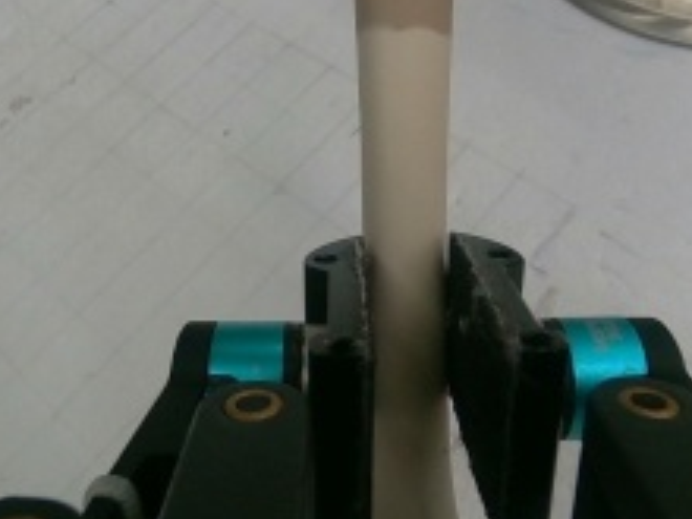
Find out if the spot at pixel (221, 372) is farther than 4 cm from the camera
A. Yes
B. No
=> A. Yes
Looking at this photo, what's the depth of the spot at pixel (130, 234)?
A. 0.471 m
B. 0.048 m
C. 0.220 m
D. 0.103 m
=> C. 0.220 m
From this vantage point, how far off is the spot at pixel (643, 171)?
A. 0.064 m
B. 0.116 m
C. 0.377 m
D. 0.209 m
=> D. 0.209 m
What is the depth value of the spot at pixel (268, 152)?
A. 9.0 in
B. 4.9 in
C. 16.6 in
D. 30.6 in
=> A. 9.0 in
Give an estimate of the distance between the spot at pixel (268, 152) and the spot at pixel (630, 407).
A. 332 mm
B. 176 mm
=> B. 176 mm
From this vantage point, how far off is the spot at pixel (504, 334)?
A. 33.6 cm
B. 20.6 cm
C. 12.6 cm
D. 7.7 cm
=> D. 7.7 cm
